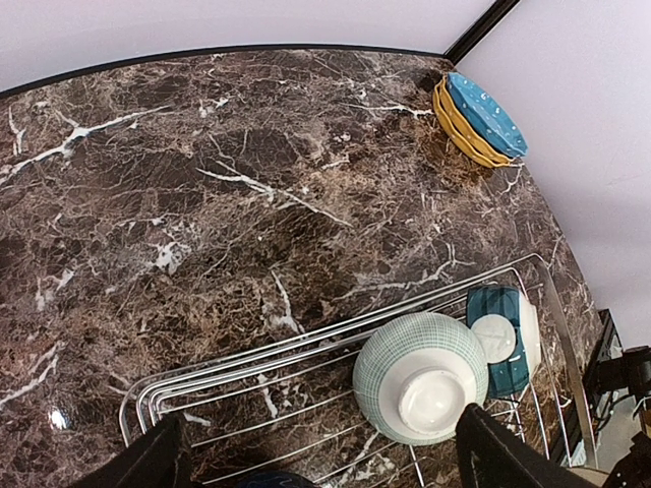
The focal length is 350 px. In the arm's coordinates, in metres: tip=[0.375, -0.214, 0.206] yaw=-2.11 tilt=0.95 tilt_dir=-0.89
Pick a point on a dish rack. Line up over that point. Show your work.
Dish rack: at (279, 399)
Where the gripper would land: (218, 410)
Gap right in the picture: about 0.051 m
Gap up in the picture: about 0.012 m
Picture right, in the arm's axes = (cos(yaw), sin(yaw)) = (cos(-2.11), sin(-2.11)) = (-0.513, -0.858)
Picture up, in the arm's axes = (-sin(yaw), cos(yaw)) = (0.858, -0.513)
Move = gap right * picture right + gap up * picture up = 0.051 * (-0.513, -0.858) + 0.012 * (0.858, -0.513) = (-0.016, -0.050) m
Goal = tip + move = (0.375, -0.214) + (-0.016, -0.050) = (0.359, -0.264) m
Length of the move = sqrt((-0.016)^2 + (-0.050)^2) = 0.052 m
Lined up before moving (within 0.02 m)? 0.052 >= 0.02, so no
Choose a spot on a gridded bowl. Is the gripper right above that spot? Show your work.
Gridded bowl: at (421, 370)
Where the gripper would land: (218, 410)
Gap right in the picture: about 0.113 m
Gap up in the picture: about 0.027 m
Picture right, in the arm's axes = (cos(yaw), sin(yaw)) = (cos(-2.11), sin(-2.11)) = (-0.513, -0.858)
Picture up, in the arm's axes = (-sin(yaw), cos(yaw)) = (0.858, -0.513)
Move = gap right * picture right + gap up * picture up = 0.113 * (-0.513, -0.858) + 0.027 * (0.858, -0.513) = (-0.035, -0.111) m
Goal = tip + move = (0.375, -0.214) + (-0.035, -0.111) = (0.340, -0.325) m
Length of the move = sqrt((-0.035)^2 + (-0.111)^2) = 0.116 m
Lined up (within 0.02 m)? 0.116 >= 0.02, so no
